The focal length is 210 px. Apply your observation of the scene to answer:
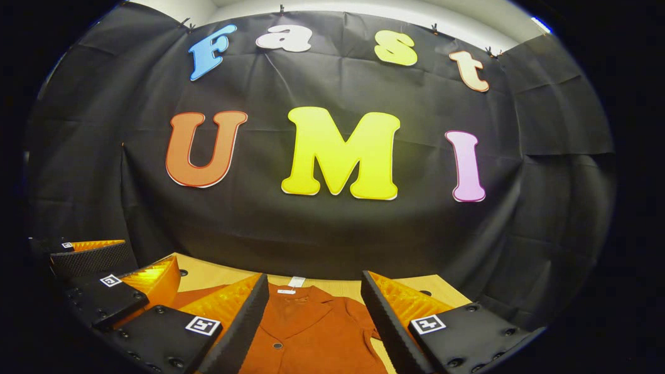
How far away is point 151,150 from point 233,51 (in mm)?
558

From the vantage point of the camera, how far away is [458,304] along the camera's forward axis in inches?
17.98

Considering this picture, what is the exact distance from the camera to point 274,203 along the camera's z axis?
1.907ft

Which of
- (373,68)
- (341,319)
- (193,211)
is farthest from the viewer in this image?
(373,68)

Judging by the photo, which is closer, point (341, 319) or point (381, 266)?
point (341, 319)

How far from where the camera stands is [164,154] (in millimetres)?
537

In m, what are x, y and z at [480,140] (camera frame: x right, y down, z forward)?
(0.645, -0.221, 0.676)

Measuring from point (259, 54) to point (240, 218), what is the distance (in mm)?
703

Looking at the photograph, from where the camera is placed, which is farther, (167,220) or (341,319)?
(167,220)

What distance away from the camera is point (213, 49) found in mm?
551

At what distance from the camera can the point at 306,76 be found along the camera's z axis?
24.00 inches

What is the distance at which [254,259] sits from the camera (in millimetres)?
635

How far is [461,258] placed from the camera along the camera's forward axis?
698 mm

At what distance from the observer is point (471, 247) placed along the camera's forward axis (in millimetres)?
691

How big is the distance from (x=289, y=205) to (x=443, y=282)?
0.69 meters

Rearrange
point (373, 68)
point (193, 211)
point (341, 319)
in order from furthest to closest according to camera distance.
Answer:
point (373, 68), point (193, 211), point (341, 319)

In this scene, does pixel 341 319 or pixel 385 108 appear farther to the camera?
pixel 385 108

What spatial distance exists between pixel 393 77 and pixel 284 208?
2.261ft

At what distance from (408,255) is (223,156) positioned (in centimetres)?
75.5

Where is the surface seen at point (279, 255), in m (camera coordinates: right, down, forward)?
(-0.174, 0.261, 0.626)

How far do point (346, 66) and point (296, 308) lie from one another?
932 millimetres

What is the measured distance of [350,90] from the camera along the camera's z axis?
633 millimetres

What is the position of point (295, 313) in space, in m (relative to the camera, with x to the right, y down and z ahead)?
(-0.088, 0.373, 0.420)
